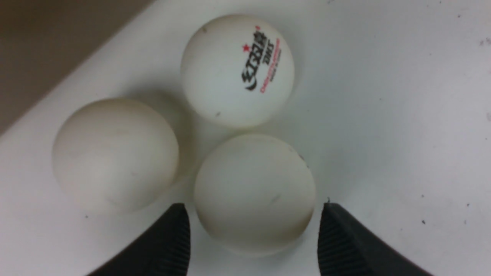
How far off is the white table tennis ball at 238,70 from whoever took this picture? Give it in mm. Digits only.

105

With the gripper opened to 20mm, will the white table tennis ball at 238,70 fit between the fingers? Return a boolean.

False

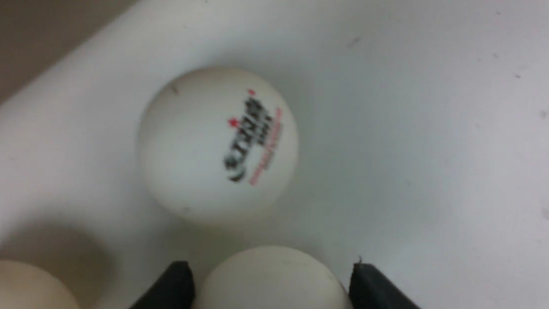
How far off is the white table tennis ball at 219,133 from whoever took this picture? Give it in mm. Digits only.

95

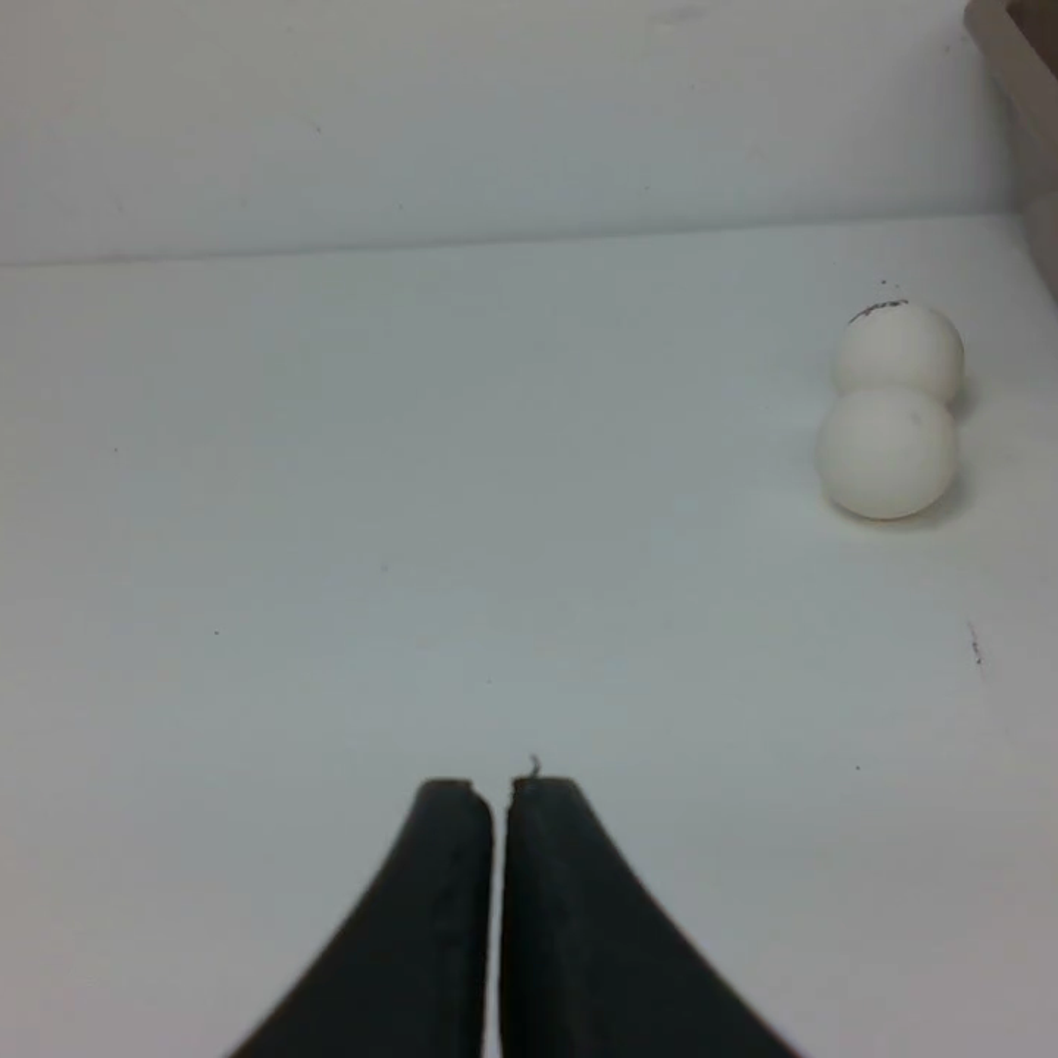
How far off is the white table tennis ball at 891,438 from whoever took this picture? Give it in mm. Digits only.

378

